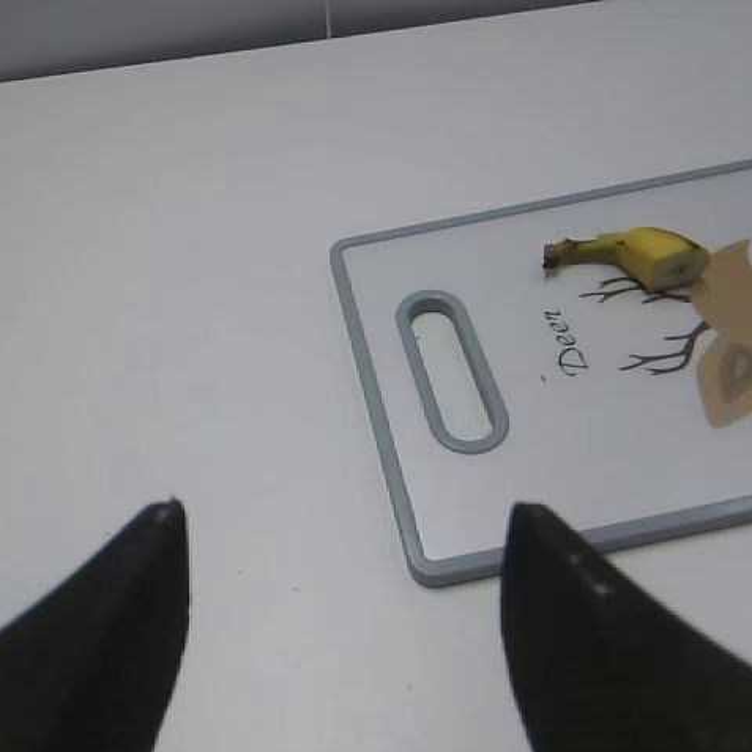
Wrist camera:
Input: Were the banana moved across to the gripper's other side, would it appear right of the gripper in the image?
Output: No
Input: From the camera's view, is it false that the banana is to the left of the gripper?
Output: Yes
